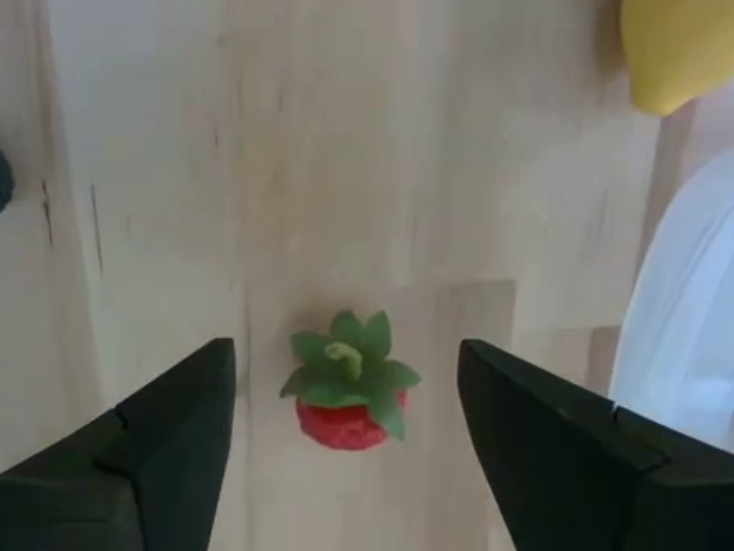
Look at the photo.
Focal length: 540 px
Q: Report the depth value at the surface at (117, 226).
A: Somewhere near 5.6 inches.
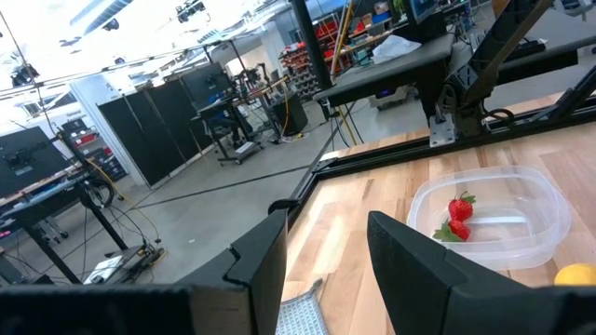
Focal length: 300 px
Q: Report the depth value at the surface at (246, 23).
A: Somewhere near 234.0 inches.
